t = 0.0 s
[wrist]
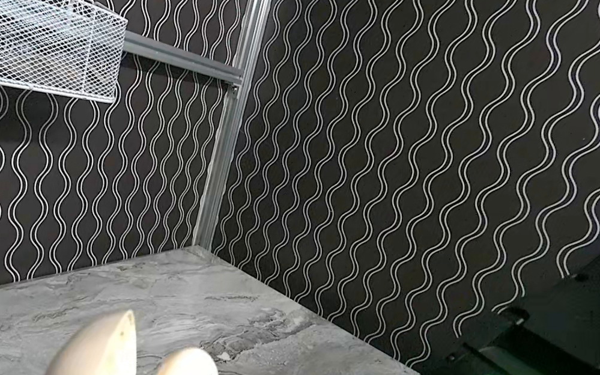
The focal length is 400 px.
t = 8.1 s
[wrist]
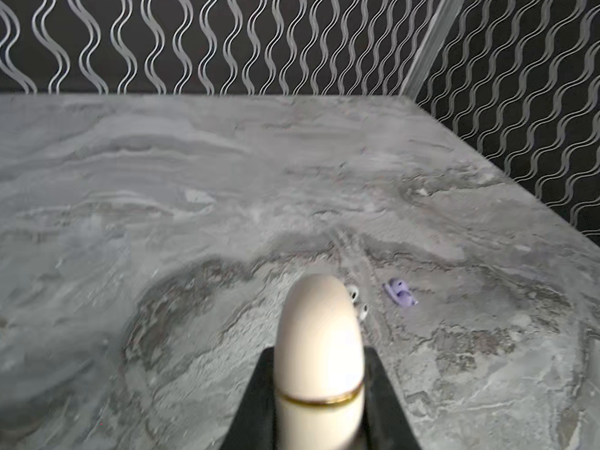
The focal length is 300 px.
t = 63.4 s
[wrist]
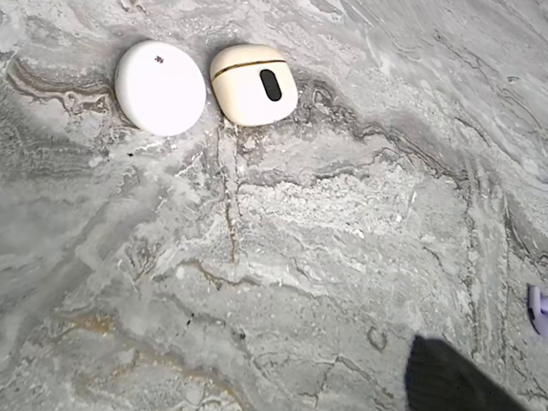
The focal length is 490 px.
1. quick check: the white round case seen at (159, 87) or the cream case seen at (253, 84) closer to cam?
The white round case
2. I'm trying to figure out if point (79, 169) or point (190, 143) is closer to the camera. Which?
Point (79, 169)
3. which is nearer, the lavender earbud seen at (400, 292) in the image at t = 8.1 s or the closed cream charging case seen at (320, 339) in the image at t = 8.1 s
The closed cream charging case
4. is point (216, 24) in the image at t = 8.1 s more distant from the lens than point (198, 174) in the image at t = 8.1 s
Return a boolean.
True
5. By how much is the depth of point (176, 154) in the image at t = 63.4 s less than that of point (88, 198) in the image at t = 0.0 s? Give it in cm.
43.3 cm
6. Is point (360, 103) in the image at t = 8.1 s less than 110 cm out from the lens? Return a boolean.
True
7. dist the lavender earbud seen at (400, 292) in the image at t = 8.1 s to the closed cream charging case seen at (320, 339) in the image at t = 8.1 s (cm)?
28.6 cm
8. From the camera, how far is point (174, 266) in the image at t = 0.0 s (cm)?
82.5 cm
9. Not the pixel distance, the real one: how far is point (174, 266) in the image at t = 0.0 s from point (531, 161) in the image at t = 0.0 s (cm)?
64.1 cm
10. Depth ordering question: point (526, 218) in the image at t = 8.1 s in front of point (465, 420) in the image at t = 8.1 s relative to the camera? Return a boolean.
False
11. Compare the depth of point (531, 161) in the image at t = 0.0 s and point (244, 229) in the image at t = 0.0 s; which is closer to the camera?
Point (531, 161) in the image at t = 0.0 s
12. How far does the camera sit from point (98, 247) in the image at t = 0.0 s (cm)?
74.0 cm
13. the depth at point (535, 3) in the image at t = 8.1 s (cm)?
55.3 cm
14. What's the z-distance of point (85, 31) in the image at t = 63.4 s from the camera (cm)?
23.9 cm
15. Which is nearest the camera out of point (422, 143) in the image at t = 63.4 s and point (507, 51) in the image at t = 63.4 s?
Point (422, 143) in the image at t = 63.4 s
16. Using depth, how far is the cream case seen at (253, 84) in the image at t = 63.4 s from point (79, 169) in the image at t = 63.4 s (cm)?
10.6 cm
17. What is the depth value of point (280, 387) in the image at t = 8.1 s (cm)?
7.3 cm
